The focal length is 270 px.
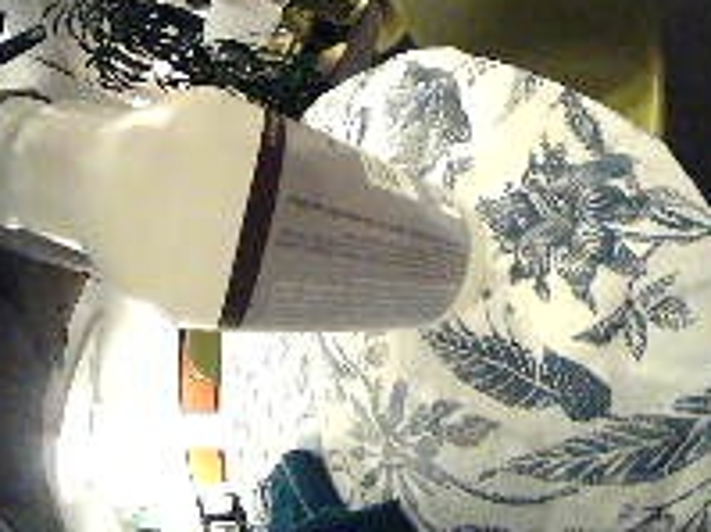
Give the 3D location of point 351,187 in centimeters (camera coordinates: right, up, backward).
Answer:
(-0.1, 2.3, -7.8)

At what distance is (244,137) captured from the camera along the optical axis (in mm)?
62

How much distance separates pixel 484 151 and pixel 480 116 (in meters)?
0.03

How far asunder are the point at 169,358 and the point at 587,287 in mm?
6092

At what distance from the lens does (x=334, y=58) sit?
2.16 metres

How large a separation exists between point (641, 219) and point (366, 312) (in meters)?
0.11

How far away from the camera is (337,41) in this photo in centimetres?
215.4

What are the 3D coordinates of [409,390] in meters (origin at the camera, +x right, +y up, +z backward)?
(0.032, -0.079, -0.160)

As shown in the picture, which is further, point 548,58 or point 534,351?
point 548,58

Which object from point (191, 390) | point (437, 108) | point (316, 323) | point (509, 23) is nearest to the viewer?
point (316, 323)

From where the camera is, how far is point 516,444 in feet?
0.33

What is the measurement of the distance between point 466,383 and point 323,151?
12.8 cm

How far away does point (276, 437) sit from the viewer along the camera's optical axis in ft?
1.10

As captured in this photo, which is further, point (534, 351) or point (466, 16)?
point (466, 16)

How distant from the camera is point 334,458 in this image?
220 mm

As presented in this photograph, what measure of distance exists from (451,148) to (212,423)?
241.92 inches

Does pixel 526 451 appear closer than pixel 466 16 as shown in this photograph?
Yes

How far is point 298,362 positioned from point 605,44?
625 millimetres

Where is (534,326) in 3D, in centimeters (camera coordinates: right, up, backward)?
(7.8, -2.9, -10.3)

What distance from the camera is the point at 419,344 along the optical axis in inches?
6.20

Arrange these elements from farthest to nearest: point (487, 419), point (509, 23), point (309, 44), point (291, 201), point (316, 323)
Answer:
point (309, 44)
point (509, 23)
point (487, 419)
point (316, 323)
point (291, 201)

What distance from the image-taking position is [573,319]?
3.48 inches

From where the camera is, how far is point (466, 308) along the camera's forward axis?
0.425 feet
